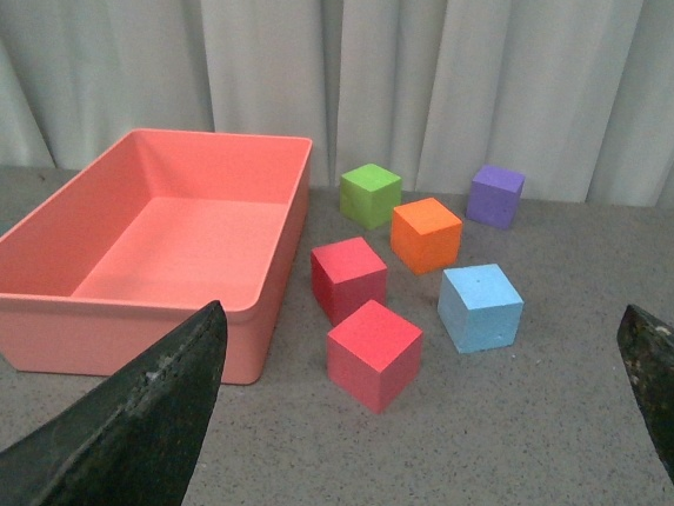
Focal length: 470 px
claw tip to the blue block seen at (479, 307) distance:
34.4 cm.
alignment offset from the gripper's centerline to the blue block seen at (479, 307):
8.6 cm to the right, then 20.8 cm down.
